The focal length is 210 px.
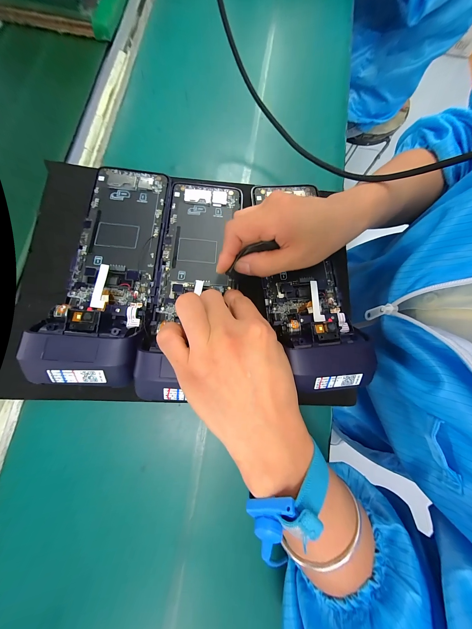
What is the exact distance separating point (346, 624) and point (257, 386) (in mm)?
157

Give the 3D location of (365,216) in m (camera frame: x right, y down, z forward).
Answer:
(0.114, -0.087, 0.188)

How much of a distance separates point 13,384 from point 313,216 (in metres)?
0.299

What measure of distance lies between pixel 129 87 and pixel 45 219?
22.2 cm

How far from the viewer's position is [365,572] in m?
0.137

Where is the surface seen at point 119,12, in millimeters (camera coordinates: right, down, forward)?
(-163, -423, 299)

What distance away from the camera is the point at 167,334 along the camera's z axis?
13.7 centimetres

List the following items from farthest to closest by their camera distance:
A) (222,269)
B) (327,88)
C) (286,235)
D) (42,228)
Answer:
(327,88) → (42,228) → (222,269) → (286,235)

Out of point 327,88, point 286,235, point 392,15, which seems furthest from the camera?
point 327,88

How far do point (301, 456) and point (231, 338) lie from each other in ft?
0.288

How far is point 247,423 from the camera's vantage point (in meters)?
0.133

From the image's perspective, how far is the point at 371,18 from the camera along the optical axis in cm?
46.2

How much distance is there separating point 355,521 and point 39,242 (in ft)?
1.196

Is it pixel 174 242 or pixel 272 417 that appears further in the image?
pixel 174 242

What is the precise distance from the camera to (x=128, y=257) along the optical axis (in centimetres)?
21.4

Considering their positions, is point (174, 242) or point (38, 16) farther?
point (38, 16)

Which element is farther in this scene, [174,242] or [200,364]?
[174,242]

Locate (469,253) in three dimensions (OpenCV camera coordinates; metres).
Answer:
(0.176, -0.046, 0.161)

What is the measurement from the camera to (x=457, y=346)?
0.145 meters

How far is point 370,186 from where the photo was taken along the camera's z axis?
20.1cm

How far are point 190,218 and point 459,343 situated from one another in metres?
0.252

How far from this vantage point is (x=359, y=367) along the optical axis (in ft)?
0.573

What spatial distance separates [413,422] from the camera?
0.573 feet
